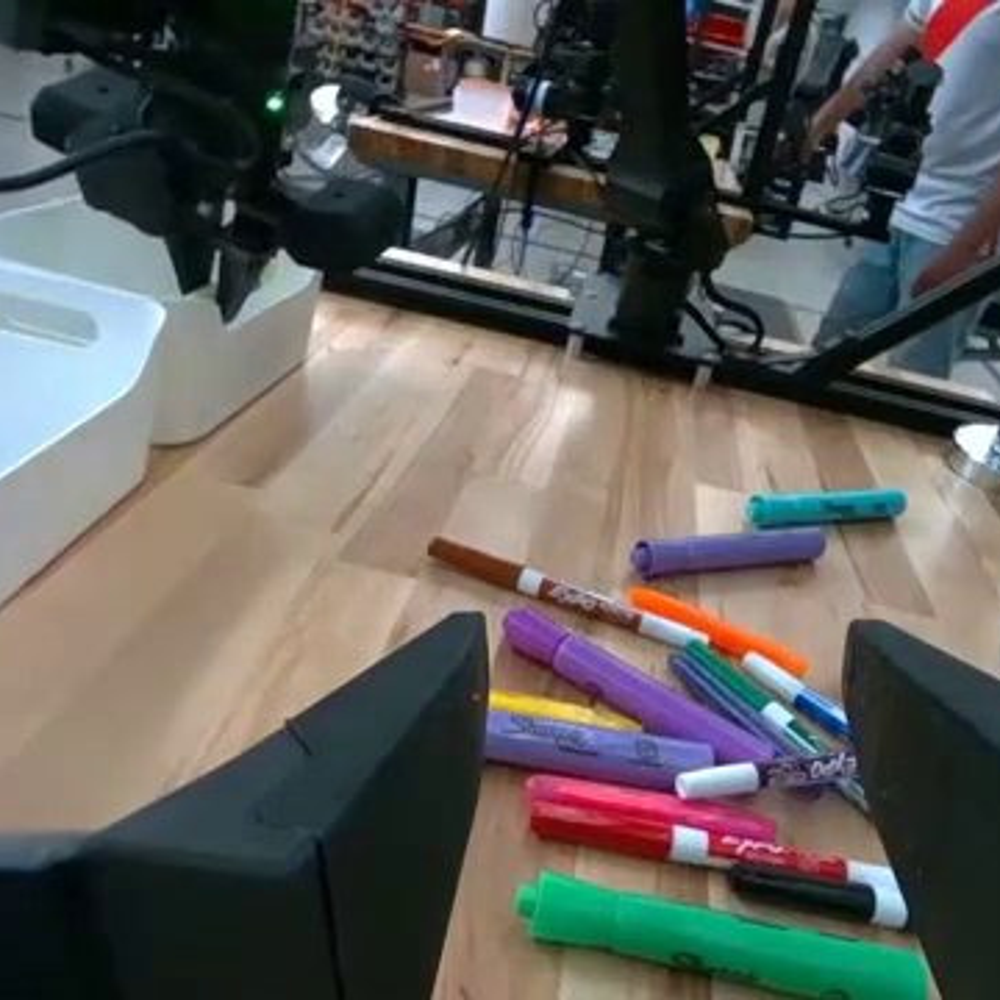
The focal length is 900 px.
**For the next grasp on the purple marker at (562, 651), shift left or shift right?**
Left, as far as I can tell.

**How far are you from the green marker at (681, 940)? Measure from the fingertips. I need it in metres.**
I'd put it at 0.180 metres.

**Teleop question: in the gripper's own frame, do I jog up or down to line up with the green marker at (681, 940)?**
It's down in the gripper's frame.

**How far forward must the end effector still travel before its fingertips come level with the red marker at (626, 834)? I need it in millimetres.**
Around 139 millimetres forward.

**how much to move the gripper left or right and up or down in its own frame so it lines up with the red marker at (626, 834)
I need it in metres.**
Move 0.003 metres left and 0.142 metres down.

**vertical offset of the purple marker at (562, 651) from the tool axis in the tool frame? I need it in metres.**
Shift 0.123 metres down.

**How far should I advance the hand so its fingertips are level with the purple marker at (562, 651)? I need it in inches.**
8.9 inches in the pointing direction.

